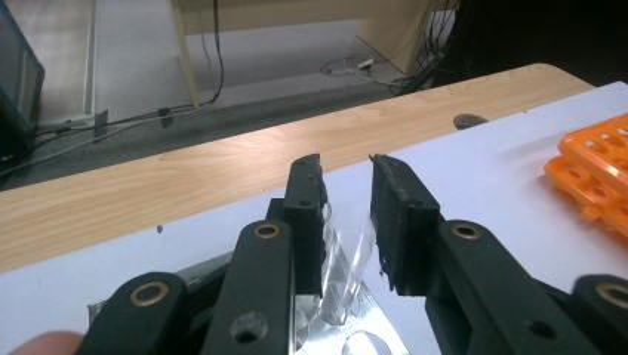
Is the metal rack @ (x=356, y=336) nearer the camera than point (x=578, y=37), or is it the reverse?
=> the metal rack @ (x=356, y=336)
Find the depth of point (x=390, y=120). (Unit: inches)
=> 14.8 inches
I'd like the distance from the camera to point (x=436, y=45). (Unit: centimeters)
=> 167.1 centimeters
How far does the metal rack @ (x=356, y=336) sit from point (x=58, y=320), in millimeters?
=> 183 millimeters
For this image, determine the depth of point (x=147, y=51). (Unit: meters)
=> 1.869 meters
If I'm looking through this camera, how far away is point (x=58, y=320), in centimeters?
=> 18.4 centimeters
